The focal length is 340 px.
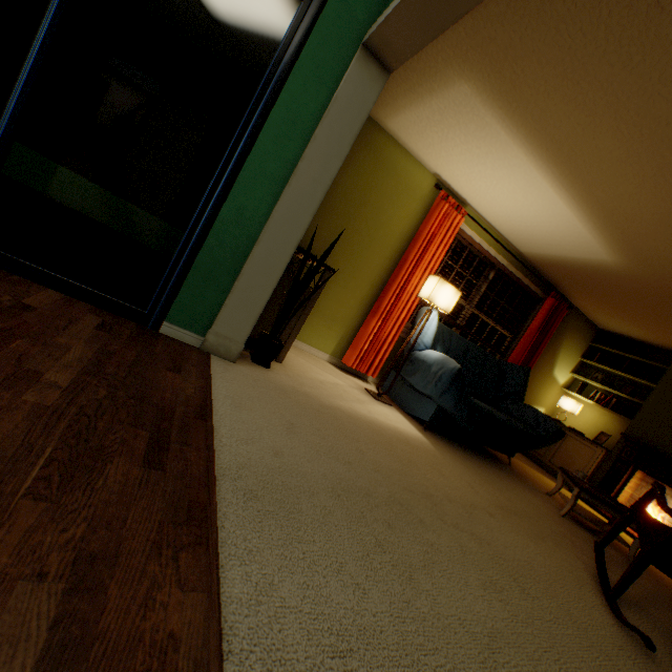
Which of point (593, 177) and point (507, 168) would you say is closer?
point (593, 177)

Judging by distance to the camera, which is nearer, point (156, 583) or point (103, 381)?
point (156, 583)

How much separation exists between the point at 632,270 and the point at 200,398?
430 centimetres

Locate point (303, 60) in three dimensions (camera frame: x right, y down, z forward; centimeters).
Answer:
(-18, -158, 193)

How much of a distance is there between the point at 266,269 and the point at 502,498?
8.39ft

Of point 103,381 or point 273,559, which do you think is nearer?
point 273,559

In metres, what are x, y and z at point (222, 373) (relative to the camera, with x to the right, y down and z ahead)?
(-0.69, 0.22, 2.03)

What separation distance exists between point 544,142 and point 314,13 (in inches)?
71.9

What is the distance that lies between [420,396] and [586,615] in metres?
2.18

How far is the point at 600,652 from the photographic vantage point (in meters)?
1.41

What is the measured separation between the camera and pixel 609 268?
3709 millimetres

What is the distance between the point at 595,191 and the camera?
2705mm

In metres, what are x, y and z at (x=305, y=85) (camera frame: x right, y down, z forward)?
(-0.18, -1.47, 1.97)

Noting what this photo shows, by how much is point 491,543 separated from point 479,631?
0.79m

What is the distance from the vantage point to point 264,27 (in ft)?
8.92

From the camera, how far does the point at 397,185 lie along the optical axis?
3.76 meters

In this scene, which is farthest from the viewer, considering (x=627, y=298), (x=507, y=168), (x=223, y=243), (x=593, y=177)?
(x=627, y=298)

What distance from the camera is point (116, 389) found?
1.32m

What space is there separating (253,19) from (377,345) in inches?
126

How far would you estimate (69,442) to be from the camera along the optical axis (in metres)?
0.96

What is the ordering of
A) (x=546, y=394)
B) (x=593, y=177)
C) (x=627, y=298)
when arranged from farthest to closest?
(x=546, y=394), (x=627, y=298), (x=593, y=177)

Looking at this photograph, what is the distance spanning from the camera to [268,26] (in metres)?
2.68

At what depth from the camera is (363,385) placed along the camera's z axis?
3.93m
